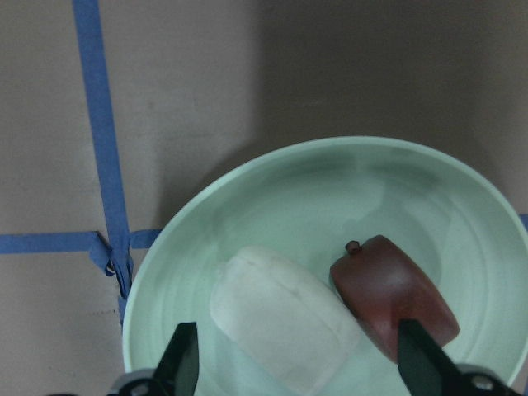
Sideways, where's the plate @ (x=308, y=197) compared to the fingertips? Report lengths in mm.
7 to the right
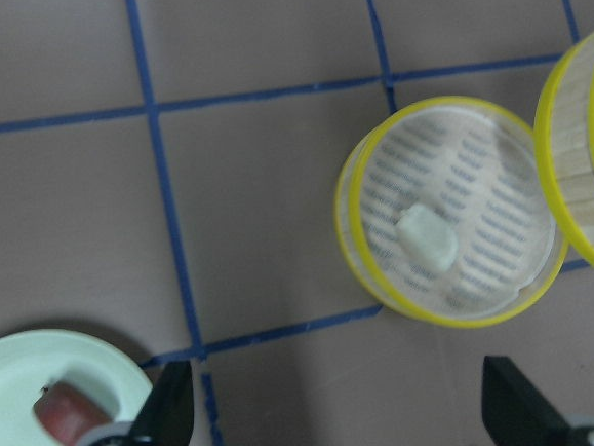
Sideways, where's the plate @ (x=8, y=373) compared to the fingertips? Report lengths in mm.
268 to the left
